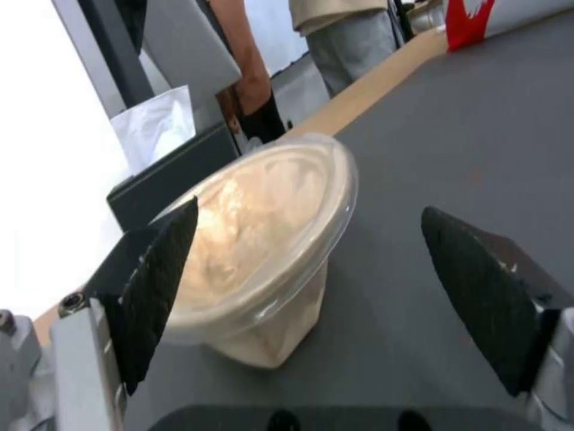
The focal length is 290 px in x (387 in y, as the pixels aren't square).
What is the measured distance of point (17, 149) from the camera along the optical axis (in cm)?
49.1

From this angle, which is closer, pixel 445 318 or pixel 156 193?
pixel 445 318

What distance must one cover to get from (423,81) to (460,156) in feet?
0.933

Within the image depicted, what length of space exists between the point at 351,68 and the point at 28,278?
1105 mm

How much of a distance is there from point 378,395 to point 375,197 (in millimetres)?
176

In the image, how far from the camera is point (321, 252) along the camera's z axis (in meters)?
0.148

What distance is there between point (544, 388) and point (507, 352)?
0.034 feet

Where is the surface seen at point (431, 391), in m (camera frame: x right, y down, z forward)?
(0.072, 0.065, 0.141)

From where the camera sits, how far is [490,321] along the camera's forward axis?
8.7 cm

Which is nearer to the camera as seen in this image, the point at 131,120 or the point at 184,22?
the point at 131,120

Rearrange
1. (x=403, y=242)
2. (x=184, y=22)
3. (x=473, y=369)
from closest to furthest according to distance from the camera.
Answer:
(x=473, y=369) → (x=403, y=242) → (x=184, y=22)

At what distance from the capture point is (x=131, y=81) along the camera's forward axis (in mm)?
672

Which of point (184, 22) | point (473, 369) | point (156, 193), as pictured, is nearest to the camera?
point (473, 369)

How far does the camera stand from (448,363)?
14.7cm

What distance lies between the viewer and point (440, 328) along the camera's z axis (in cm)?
16.3

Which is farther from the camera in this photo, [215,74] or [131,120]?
[215,74]

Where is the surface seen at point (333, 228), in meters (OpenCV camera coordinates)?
(0.025, 0.005, 0.155)

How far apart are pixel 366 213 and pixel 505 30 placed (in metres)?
0.412

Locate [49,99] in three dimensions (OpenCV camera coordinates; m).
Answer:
(-0.412, -0.152, 0.503)

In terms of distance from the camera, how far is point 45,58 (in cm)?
49.4

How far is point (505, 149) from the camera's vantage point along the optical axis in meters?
0.261

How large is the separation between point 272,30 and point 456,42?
2464mm

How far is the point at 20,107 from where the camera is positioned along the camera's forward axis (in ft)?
1.596
